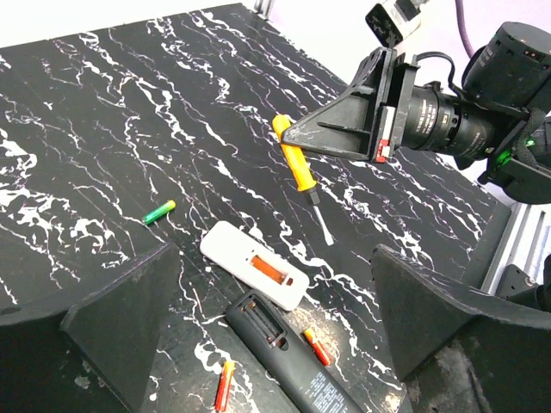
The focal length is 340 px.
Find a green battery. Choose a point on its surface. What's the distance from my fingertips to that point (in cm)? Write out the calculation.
Where the fingertips would meet: at (272, 253), depth ≈ 14.9 cm
Green battery: at (165, 208), depth ≈ 40.2 cm
Forward = object depth - fingertip depth = 40.2 - 14.9 = 25.3 cm
Right of the fingertips ≈ -13.1 cm
Down from the fingertips ≈ -2.0 cm
Straight-line distance = sqrt(forward^2 + right^2 + down^2) = sqrt(25.3^2 + (-13.1)^2 + (-2.0)^2) = 28.6 cm
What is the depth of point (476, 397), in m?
0.073
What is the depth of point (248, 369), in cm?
34.0
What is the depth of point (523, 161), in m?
0.290
